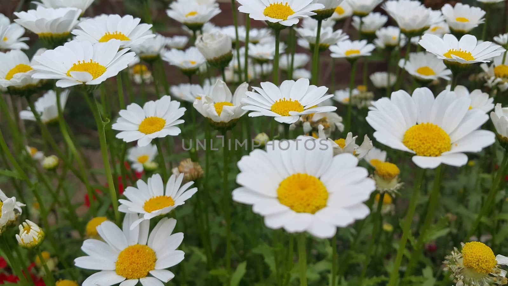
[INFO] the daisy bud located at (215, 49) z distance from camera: 10.9 inches
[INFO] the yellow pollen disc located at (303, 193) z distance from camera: 6.6 inches
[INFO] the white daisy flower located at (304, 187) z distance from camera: 6.7 inches
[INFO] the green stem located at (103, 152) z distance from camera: 8.5 inches
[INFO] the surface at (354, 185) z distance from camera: 6.5 inches
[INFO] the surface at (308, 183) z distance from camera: 6.8 inches
